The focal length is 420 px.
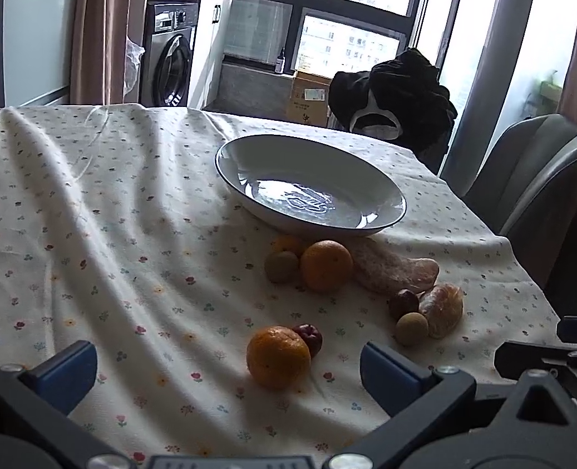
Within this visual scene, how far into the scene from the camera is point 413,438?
68 millimetres

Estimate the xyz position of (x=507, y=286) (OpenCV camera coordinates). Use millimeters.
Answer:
(253, 56, 425)

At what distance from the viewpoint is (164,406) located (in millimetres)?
216

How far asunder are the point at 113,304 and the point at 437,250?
339 mm

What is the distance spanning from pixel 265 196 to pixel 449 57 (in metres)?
1.866

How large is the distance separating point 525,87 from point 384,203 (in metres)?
1.216

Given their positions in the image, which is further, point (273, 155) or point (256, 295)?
point (273, 155)

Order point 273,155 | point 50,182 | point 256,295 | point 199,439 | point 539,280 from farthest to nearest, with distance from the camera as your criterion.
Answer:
point 539,280 → point 273,155 → point 50,182 → point 256,295 → point 199,439

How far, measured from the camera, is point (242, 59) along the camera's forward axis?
2.919 metres

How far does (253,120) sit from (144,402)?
533 mm

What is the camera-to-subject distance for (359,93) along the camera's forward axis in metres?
1.353

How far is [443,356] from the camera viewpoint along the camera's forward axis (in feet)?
1.016

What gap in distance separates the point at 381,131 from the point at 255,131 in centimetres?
85.4

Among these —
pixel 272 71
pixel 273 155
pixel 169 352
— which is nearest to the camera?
pixel 169 352

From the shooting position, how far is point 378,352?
0.417 feet

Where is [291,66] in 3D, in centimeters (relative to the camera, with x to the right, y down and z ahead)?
(4.7, -122.9, 287.4)

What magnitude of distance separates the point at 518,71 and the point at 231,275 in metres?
1.390

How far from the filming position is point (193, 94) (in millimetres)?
2422

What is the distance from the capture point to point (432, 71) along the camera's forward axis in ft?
4.324

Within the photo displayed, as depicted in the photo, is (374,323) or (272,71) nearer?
(374,323)

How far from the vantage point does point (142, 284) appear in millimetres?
295

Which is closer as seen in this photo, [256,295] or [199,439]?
[199,439]

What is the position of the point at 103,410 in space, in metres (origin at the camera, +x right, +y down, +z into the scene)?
(-0.101, 0.099, 0.200)
